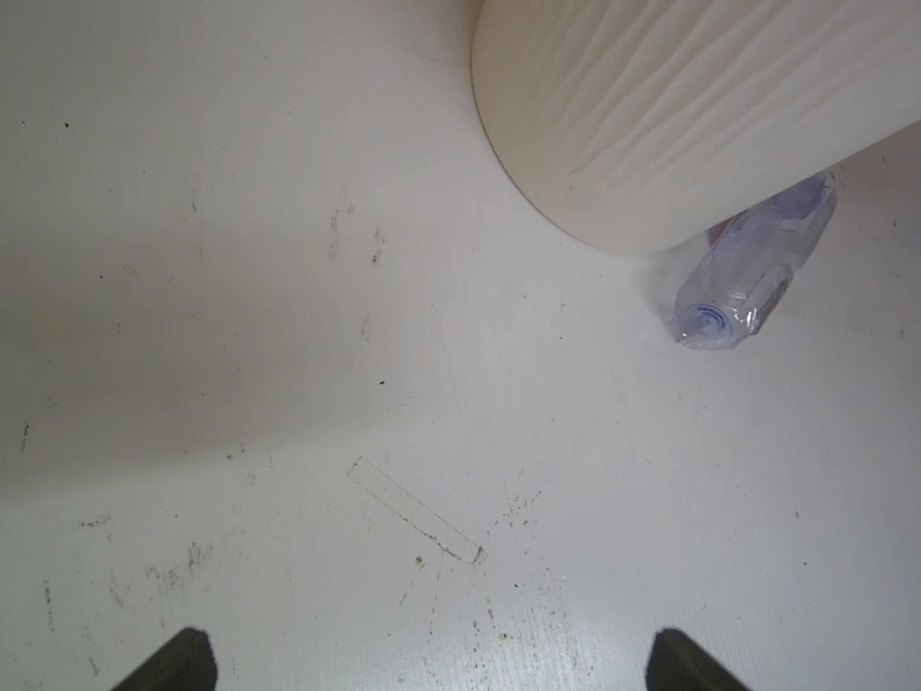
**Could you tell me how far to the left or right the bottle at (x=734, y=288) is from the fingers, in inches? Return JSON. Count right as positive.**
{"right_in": 7.5}

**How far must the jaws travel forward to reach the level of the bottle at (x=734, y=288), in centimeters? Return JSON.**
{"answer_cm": 22.0}

